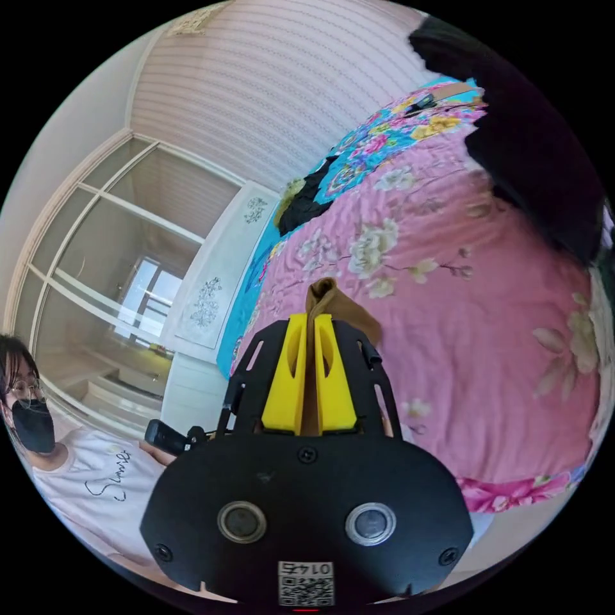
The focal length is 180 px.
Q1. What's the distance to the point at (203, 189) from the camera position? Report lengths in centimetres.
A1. 152.0 cm.

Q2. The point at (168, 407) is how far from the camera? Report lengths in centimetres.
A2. 107.4 cm.

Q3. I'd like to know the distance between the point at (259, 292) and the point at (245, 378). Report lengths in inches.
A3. 38.3 in.

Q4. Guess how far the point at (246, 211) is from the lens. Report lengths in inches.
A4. 60.8 in.

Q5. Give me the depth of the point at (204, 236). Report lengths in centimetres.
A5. 147.9 cm.

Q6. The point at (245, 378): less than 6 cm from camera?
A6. No.

